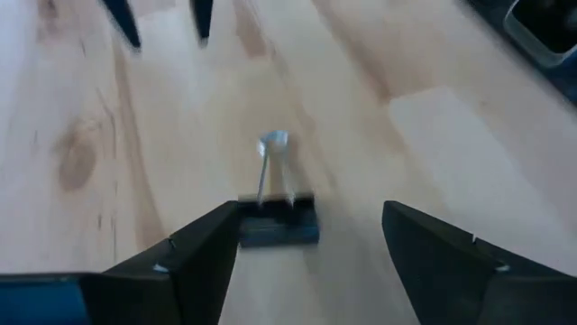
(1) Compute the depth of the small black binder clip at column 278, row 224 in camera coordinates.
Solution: ~117 millimetres.
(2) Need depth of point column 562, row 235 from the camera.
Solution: ~129 millimetres.
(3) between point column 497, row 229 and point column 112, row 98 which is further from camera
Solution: Point column 112, row 98.
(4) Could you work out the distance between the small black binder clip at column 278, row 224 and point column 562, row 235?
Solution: ~127 millimetres.
